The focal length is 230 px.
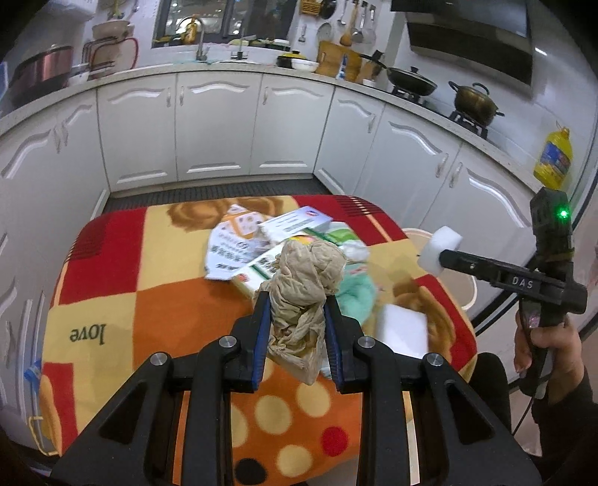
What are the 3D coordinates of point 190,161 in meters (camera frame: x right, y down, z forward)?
(-0.609, -0.483, 1.175)

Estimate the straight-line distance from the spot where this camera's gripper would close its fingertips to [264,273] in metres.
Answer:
0.075

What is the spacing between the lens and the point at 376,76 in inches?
49.07

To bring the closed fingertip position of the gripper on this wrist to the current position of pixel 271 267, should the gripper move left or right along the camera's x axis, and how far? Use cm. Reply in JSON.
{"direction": "left", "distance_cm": 2.1}

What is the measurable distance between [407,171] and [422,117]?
0.833 ft

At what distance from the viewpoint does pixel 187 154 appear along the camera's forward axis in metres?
1.133

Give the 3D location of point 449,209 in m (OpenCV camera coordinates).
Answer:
(0.581, -0.135, 0.730)

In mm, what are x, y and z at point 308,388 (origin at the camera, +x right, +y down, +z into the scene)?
(12, 133, 184)

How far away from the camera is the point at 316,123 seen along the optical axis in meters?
1.314

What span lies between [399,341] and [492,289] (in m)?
0.710

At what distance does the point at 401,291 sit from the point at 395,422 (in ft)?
0.932

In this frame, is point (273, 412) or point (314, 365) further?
point (273, 412)

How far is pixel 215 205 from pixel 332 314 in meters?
0.320

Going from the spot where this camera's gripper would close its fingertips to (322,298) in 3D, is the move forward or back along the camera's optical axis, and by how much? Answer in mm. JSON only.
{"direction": "back", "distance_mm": 23}

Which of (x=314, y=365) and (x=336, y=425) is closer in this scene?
(x=314, y=365)

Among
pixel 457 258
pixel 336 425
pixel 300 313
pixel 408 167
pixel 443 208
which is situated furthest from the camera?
pixel 408 167

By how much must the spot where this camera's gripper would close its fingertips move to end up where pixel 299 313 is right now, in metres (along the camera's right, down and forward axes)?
(0.002, -0.002, -0.022)

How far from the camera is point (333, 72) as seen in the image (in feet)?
3.909

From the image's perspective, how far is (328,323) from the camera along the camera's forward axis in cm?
9.5

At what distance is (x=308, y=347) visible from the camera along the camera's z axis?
4.14 inches

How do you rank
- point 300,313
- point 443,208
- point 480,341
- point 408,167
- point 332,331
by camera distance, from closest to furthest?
1. point 332,331
2. point 300,313
3. point 480,341
4. point 443,208
5. point 408,167

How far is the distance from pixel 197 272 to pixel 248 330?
20.2 centimetres

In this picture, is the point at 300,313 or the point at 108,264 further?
the point at 108,264

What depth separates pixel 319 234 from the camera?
0.243 metres

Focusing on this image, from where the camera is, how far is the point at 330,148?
134.8 centimetres

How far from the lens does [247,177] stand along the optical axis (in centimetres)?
141.5

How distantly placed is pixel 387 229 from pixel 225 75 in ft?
3.639
